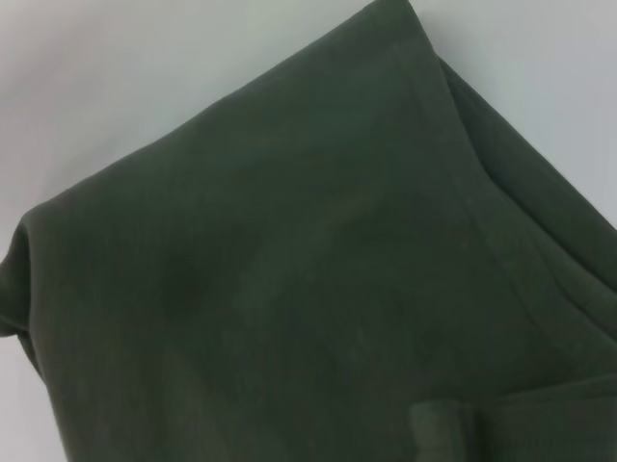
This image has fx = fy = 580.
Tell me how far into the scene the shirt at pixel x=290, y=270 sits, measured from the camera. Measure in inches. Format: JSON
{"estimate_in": 10.0}
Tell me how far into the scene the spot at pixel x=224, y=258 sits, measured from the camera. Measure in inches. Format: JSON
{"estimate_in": 10.3}
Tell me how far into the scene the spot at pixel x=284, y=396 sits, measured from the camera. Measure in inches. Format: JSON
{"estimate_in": 9.6}
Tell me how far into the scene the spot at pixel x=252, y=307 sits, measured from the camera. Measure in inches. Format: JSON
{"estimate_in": 9.9}
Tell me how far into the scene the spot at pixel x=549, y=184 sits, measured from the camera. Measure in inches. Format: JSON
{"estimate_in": 10.2}
